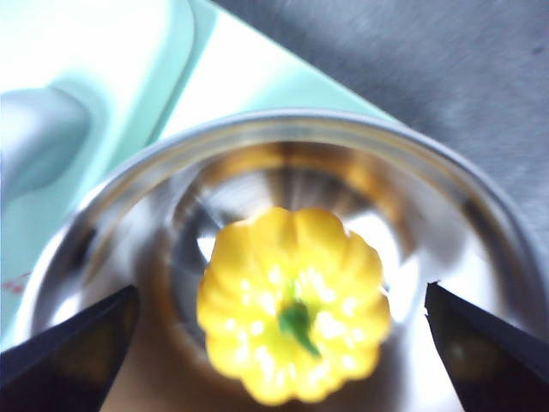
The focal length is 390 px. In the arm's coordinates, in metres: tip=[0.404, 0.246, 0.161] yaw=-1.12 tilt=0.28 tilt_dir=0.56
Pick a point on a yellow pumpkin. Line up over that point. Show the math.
Yellow pumpkin: at (291, 300)
Going straight down, the gripper lands at: (285, 282)
Error right in the image ~ 0.002 m
Error up in the image ~ -0.007 m
Image right, in the arm's axes = (cos(yaw), sin(yaw)) = (cos(-1.12), sin(-1.12)) = (0.436, -0.900)
Image up, in the arm's axes = (-sin(yaw), cos(yaw)) = (0.900, 0.436)
Move = error right * image right + error up * image up = 0.002 * (0.436, -0.900) + (-0.007) * (0.900, 0.436) = (-0.005, -0.005) m
Goal = tip + move = (0.404, 0.246) + (-0.005, -0.005) = (0.399, 0.241) m
Distance to move = sqrt((-0.005)**2 + (-0.005)**2) = 0.007 m
Lined up before moving (within 0.02 m)? 0.007 < 0.02, so yes
